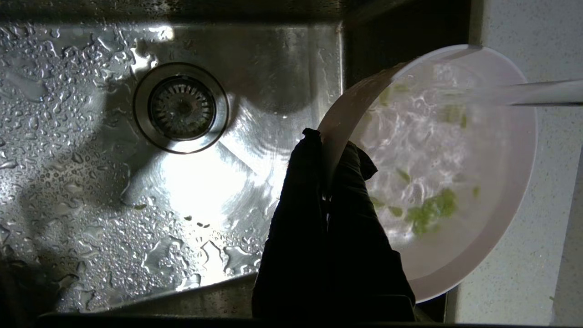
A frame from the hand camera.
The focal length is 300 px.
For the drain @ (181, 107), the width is 11.6 cm.
